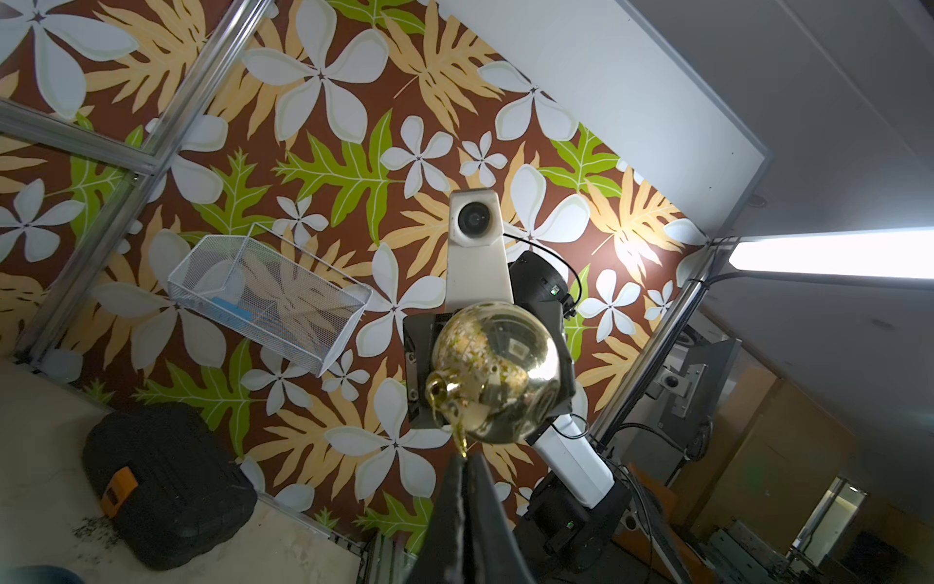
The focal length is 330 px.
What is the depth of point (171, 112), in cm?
58.4
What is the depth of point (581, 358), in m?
0.732
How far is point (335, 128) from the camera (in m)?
0.638
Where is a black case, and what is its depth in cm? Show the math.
Position in the image: (189, 505)
Opposite edges: (114, 412), (213, 547)
Span in pixels = √((213 - 114)² + (547 - 412)²) = 167 px
Real span ≈ 25.4 cm
Depth = focal length · real span / span in pixels = 330 · 25.4 / 167 = 50.2 cm
